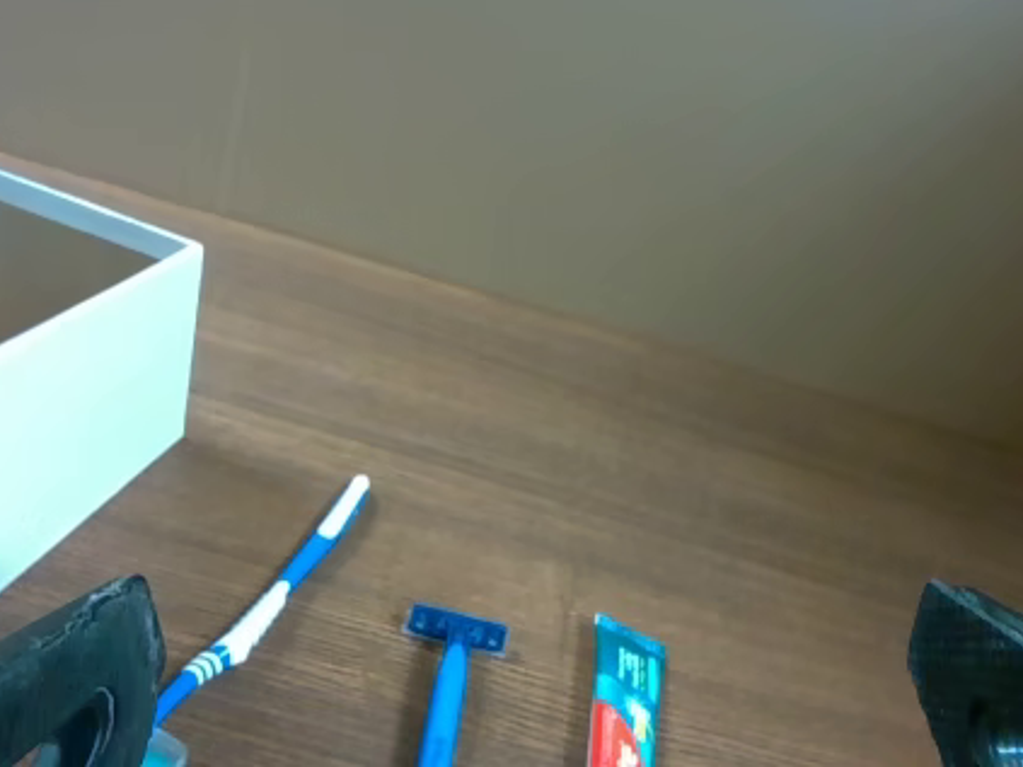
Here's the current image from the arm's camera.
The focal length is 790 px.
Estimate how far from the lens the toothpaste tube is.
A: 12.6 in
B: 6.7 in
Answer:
A: 12.6 in
